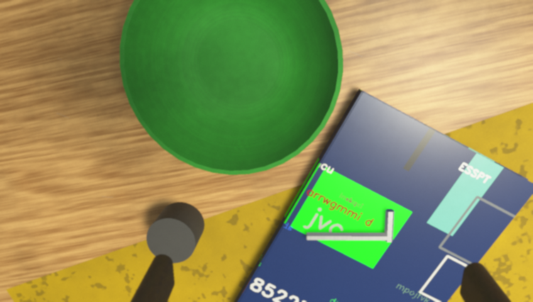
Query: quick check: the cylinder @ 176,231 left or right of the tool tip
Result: Left
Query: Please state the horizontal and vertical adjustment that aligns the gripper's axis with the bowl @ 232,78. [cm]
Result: Left: 4.9 centimeters; up: 3.3 centimeters
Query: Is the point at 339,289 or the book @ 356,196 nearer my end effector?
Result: The book @ 356,196
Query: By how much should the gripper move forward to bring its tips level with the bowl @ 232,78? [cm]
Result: About 18.4 centimeters
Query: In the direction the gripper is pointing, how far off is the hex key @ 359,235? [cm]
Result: About 16.1 centimeters
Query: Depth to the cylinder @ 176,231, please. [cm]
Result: About 30.5 centimeters
